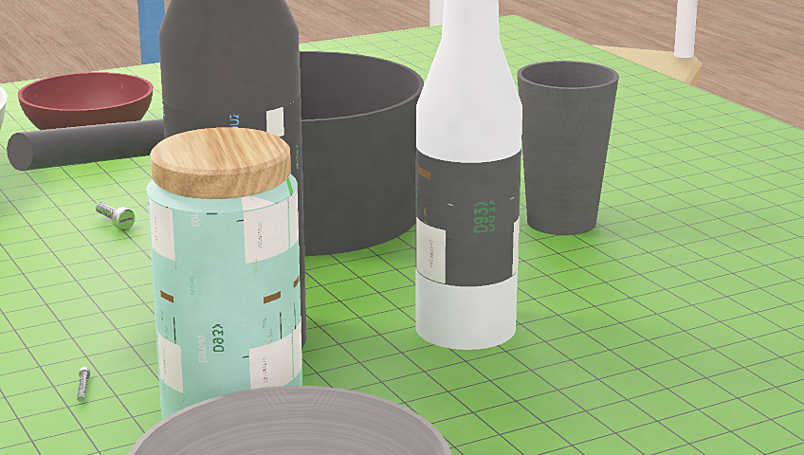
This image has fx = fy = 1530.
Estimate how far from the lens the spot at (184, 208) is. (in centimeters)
73.0 centimeters.

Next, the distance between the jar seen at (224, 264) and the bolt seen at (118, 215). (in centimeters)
33.3 centimeters.

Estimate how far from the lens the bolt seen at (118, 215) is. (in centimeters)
105.1 centimeters.

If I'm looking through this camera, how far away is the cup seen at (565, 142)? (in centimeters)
101.8 centimeters.

